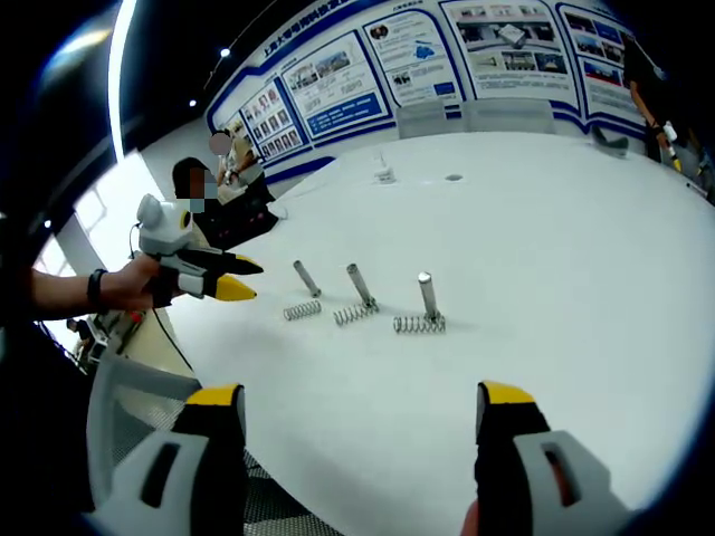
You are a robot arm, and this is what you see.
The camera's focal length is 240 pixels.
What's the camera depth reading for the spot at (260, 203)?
Approx. 23.9 inches
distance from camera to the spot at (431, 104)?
Approx. 59.1 inches
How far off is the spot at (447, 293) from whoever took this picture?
Approx. 9.8 inches
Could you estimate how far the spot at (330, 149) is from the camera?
Approx. 102.3 inches
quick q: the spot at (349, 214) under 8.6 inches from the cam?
No
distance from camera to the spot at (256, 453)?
Approx. 6.6 inches
